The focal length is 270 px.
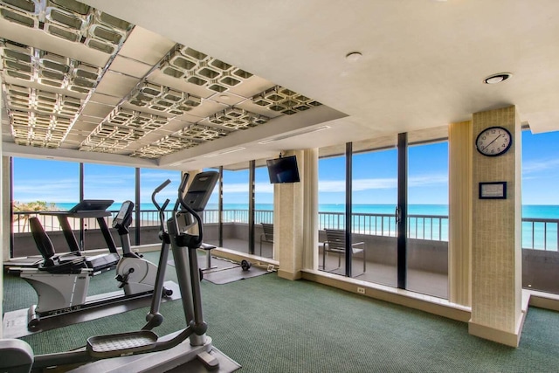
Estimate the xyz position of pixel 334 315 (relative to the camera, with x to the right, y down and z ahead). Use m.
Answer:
(0.72, 1.67, 3.49)

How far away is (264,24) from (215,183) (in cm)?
160

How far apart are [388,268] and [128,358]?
4994 millimetres

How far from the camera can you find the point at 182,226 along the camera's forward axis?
2.78 metres

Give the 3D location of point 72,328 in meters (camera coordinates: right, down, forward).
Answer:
(-2.42, 1.66, 3.16)

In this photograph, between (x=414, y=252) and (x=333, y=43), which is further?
(x=414, y=252)

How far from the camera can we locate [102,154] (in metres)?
6.82

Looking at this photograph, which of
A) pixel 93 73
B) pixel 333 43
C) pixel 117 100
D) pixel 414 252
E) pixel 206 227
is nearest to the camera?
pixel 333 43

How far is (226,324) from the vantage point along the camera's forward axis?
3248mm

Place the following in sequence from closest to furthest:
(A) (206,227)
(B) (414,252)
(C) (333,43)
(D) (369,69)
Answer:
(C) (333,43)
(D) (369,69)
(B) (414,252)
(A) (206,227)

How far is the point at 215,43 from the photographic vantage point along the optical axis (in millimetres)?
1734

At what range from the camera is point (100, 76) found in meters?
2.71

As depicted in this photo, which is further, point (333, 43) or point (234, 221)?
point (234, 221)

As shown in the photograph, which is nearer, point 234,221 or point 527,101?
point 527,101

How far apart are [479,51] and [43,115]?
525 centimetres

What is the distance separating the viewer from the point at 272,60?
1949 millimetres

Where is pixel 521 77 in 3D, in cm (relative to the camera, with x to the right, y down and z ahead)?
(191, -86, 213)

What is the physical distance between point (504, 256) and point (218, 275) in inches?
176

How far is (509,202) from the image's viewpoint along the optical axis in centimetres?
275

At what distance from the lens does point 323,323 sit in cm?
327

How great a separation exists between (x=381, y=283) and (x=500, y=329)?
2.02 meters

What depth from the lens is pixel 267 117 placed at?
418cm

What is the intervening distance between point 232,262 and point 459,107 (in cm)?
544
